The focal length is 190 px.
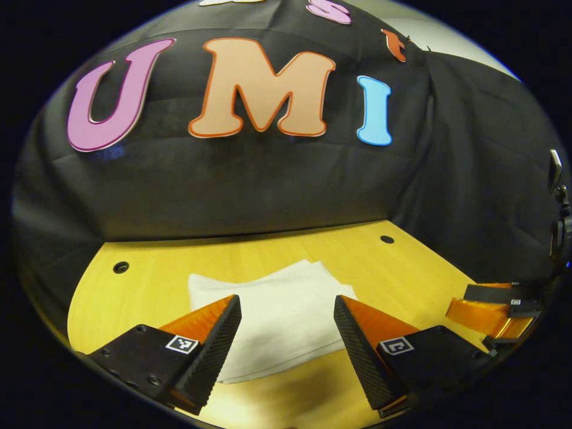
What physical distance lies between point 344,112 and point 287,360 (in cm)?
57.7

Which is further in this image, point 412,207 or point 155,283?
point 412,207

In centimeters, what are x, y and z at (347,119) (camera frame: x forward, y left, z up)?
(40.4, -15.0, 27.0)

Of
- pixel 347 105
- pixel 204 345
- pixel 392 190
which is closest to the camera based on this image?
pixel 204 345

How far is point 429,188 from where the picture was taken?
2.054ft

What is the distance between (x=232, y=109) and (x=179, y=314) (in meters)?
0.46

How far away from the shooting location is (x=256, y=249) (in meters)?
0.50

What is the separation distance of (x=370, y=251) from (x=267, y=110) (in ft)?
1.66

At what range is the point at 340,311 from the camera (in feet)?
0.41

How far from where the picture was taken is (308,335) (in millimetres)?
241

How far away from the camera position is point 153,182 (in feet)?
1.10

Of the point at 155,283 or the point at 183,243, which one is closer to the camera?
the point at 155,283

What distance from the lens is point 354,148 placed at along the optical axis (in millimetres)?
457

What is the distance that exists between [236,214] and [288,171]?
171 mm

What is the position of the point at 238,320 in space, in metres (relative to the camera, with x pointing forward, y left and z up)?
(0.130, 0.040, -0.097)

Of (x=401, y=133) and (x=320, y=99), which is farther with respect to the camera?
(x=401, y=133)

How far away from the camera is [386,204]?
24.86 inches

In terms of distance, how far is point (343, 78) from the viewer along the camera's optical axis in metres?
0.33

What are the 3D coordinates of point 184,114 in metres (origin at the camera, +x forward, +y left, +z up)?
(0.280, 0.196, 0.219)

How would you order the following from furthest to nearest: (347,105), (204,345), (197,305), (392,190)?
1. (392,190)
2. (347,105)
3. (197,305)
4. (204,345)

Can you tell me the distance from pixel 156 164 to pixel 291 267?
0.39 metres

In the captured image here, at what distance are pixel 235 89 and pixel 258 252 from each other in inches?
17.22

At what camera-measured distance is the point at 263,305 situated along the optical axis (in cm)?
28.8
